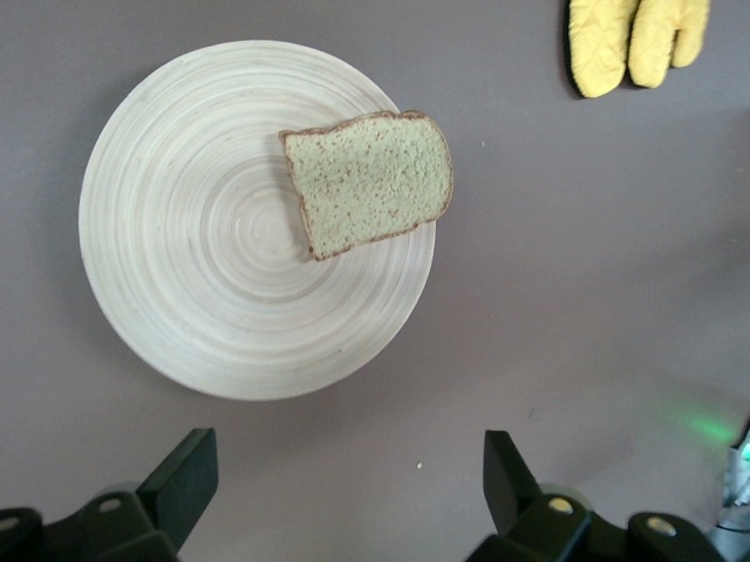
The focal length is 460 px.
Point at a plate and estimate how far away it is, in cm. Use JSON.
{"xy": [199, 258], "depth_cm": 38.6}
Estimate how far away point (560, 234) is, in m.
0.592
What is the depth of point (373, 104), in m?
0.397
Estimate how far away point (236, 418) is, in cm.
44.6
